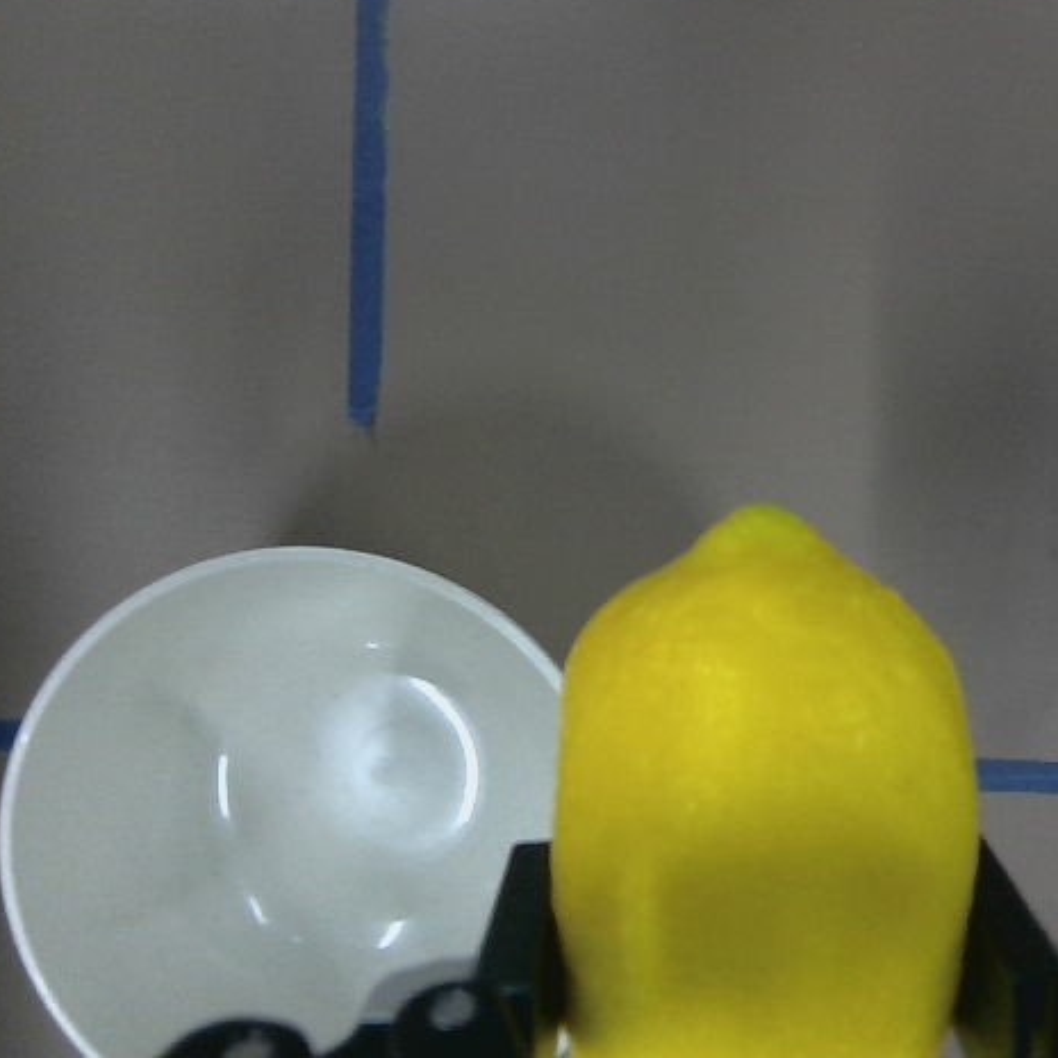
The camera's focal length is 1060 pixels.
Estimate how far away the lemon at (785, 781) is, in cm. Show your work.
Real size ≈ 5.1 cm
Opposite edges: (560, 781), (974, 781)
Size in the image = 974 − 560 = 414 px
Distance from the camera = focal length × real size ÷ size in the image = 1060 × 5.1 ÷ 414 = 13.1 cm
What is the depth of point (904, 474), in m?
0.315
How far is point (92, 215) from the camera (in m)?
0.310
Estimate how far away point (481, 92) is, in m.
0.307
